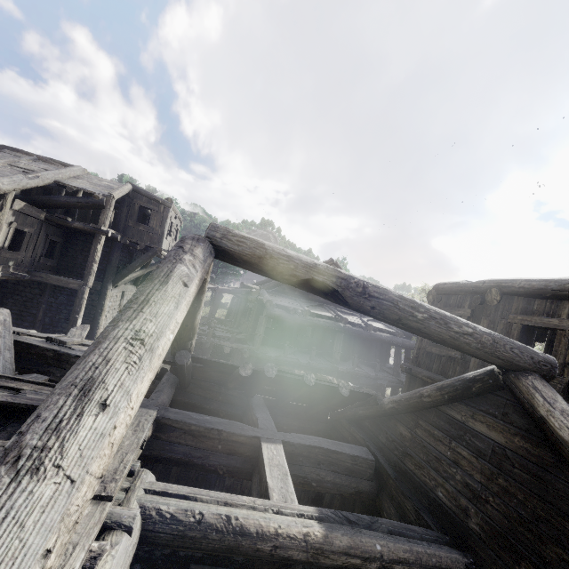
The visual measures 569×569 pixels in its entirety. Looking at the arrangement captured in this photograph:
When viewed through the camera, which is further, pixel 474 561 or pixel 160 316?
pixel 474 561

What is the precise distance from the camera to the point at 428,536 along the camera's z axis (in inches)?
152

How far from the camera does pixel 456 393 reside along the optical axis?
4.66 meters

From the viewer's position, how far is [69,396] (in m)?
1.45

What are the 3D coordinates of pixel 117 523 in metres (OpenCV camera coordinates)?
(-1.57, 2.25, 2.68)

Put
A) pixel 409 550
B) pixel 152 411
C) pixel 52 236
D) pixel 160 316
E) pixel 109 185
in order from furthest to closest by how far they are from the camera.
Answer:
pixel 109 185 → pixel 52 236 → pixel 152 411 → pixel 409 550 → pixel 160 316

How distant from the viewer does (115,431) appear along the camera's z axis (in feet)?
4.99

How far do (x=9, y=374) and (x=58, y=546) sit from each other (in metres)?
4.73

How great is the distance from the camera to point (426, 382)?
28.4 ft

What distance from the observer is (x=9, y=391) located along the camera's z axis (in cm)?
376

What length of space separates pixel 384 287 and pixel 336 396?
3.55m

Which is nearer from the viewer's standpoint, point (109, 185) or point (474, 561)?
point (474, 561)

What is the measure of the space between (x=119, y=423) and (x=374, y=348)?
62.9 ft

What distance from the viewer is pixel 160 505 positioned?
3.09 meters

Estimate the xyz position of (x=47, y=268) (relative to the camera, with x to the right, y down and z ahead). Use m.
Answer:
(-11.93, -0.78, 14.32)

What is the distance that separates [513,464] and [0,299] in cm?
2049

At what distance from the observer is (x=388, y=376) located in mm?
16609

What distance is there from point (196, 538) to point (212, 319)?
15096 millimetres

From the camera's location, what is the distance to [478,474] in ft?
13.1

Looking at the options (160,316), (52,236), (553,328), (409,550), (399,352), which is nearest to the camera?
(160,316)

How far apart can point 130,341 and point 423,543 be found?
4.45 m

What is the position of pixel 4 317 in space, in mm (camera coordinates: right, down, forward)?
(-6609, 786, 6703)
